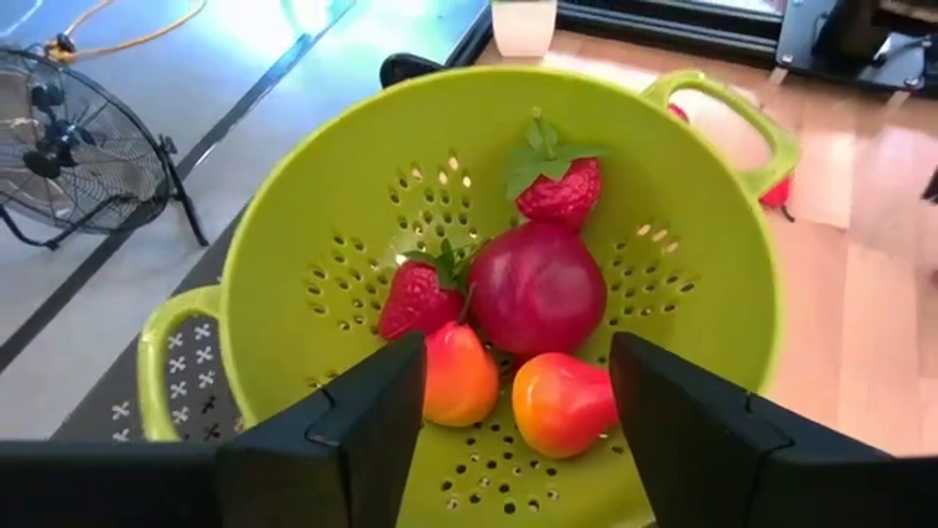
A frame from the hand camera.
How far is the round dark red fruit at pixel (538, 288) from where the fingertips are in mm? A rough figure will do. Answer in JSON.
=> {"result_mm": 42}
